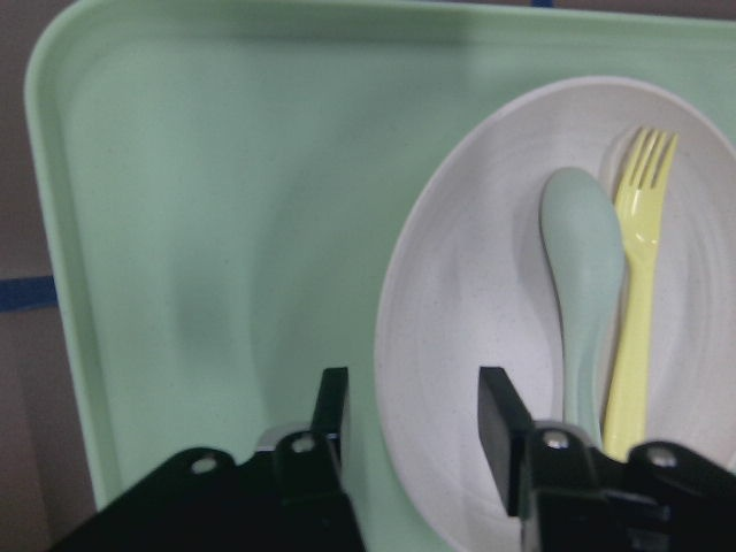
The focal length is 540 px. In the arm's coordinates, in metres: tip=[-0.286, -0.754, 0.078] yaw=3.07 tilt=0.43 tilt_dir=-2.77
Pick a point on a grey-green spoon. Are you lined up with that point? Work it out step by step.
Grey-green spoon: at (581, 232)
Where the gripper would land: (358, 371)
Gap right in the image ≈ 0.087 m
Gap up in the image ≈ 0.052 m
Image right, in the arm's axes = (cos(yaw), sin(yaw)) = (cos(3.07), sin(3.07)) = (-0.997, 0.072)
Image up, in the arm's axes = (-sin(yaw), cos(yaw)) = (-0.072, -0.997)
Move = gap right * image right + gap up * image up = 0.087 * (-0.997, 0.072) + 0.052 * (-0.072, -0.997) = (-0.090, -0.046) m
Goal = tip + move = (-0.286, -0.754) + (-0.090, -0.046) = (-0.376, -0.800) m
Distance to move = sqrt((-0.090)^2 + (-0.046)^2) = 0.101 m
Lined up (within 0.02 m)? 0.101 >= 0.02, so no
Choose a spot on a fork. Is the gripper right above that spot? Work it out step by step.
Fork: at (642, 184)
Where the gripper would land: (358, 371)
Gap right in the image ≈ 0.128 m
Gap up in the image ≈ 0.074 m
Image right, in the arm's axes = (cos(yaw), sin(yaw)) = (cos(3.07), sin(3.07)) = (-0.997, 0.072)
Image up, in the arm's axes = (-sin(yaw), cos(yaw)) = (-0.072, -0.997)
Move = gap right * image right + gap up * image up = 0.128 * (-0.997, 0.072) + 0.074 * (-0.072, -0.997) = (-0.133, -0.065) m
Goal = tip + move = (-0.286, -0.754) + (-0.133, -0.065) = (-0.419, -0.819) m
Distance to move = sqrt((-0.133)^2 + (-0.065)^2) = 0.148 m
Lined up (within 0.02 m)? 0.148 >= 0.02, so no
